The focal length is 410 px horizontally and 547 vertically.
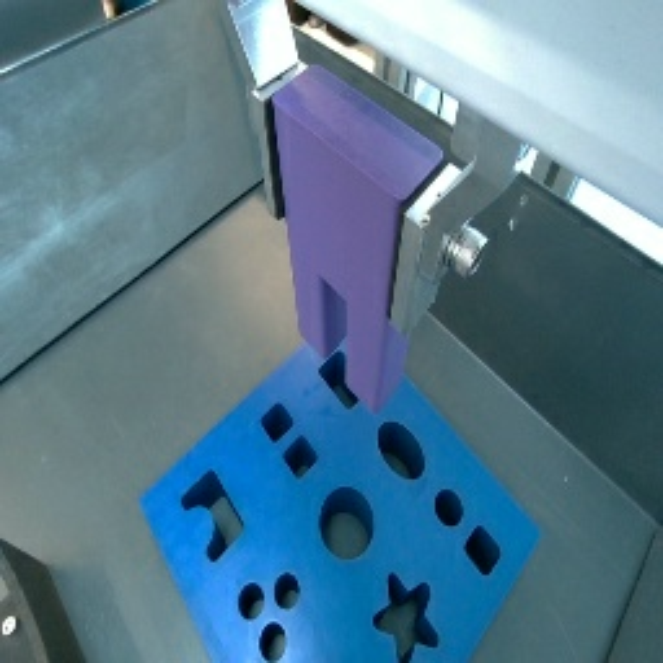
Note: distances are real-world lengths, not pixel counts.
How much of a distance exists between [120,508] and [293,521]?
0.172 m

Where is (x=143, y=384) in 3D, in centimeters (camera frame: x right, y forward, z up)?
(-19.2, 43.0, -4.3)

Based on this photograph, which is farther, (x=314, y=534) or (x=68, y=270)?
(x=68, y=270)

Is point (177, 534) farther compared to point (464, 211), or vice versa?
point (177, 534)

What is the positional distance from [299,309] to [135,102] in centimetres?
43.9

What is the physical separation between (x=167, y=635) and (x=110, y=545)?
8.2cm

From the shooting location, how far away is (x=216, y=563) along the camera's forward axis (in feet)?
0.987

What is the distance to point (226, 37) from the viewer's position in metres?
0.560

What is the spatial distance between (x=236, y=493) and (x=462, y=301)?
10.57 inches

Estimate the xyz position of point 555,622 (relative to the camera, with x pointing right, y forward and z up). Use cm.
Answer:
(18.8, 32.5, -17.8)

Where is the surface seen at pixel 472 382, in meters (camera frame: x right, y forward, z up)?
(0.157, 0.427, -0.040)

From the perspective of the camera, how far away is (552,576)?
341 millimetres

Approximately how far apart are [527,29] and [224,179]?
0.530m

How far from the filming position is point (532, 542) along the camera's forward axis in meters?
0.306

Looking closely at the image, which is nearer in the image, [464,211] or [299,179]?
[464,211]

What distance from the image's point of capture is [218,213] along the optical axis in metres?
0.547

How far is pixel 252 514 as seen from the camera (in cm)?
31.8

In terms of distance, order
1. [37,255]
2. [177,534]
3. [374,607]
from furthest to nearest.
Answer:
[37,255], [177,534], [374,607]

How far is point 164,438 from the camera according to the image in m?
0.400

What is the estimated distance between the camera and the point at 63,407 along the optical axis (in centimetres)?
41.7

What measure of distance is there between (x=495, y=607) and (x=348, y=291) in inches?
9.52

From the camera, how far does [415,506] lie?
0.319 metres

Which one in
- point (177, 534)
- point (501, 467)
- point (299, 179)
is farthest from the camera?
point (501, 467)
